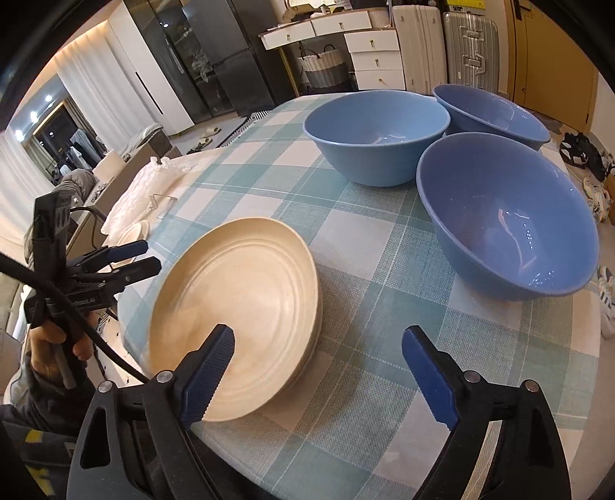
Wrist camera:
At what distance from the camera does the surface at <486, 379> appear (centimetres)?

14.8 cm.

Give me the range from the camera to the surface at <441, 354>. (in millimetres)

81 mm.

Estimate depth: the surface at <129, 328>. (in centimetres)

29.0 cm.

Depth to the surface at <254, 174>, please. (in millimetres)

394 mm.

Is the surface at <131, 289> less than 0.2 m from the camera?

No.

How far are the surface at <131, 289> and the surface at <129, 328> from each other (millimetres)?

81 mm.

